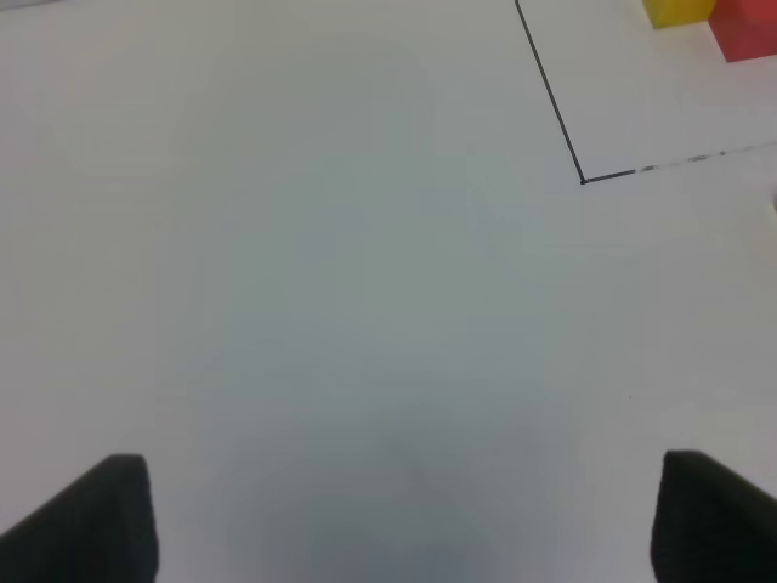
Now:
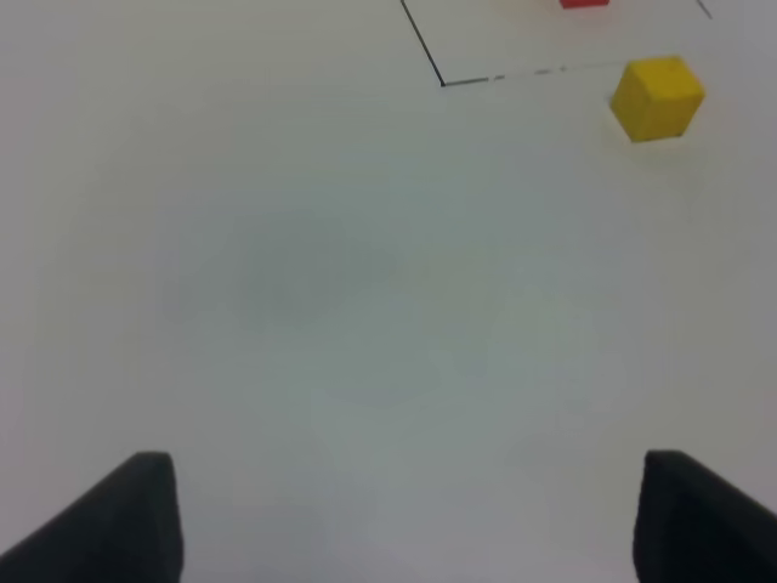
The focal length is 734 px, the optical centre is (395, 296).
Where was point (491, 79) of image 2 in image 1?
[638, 171]
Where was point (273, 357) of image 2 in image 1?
[410, 532]
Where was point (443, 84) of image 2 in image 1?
[583, 181]
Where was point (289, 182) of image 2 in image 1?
[421, 314]
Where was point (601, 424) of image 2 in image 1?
out of view
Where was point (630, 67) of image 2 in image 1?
out of view
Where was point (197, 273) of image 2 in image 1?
[333, 429]
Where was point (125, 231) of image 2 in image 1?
[264, 377]
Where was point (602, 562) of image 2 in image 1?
out of view
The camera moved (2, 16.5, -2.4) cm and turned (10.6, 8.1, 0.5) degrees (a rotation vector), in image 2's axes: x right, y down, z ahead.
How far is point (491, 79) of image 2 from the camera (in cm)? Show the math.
Same point in image 1: (638, 171)
Lens distortion: small
Corrected for the turn = (638, 171) rotated by (-10.6, -8.1, -0.5) degrees = (524, 309)
Disparity in y = 309 - 79 = 230 px
Pixels from centre = 309 - 296 = 13 px
Depth = (focal length * move down - pixels from centre * move ahead) / disparity = (734 * 16.5 - 13 * (-2.4)) / 230 = (12111 - (-31.2)) / 230 = 12142.2 / 230 = 52.8 cm
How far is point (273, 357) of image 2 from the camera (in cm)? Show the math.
Same point in image 1: (410, 532)
Lens distortion: small
Corrected for the turn = (410, 532) rotated by (-10.6, -8.1, -0.5) degrees = (305, 696)
Disparity in y = 696 - 357 = 339 px
Pixels from centre = 696 - 296 = 400 px
Depth = (focal length * move down - pixels from centre * move ahead) / disparity = (734 * 16.5 - 400 * (-2.4)) / 339 = (12111 - (-960)) / 339 = 13071 / 339 = 38.6 cm
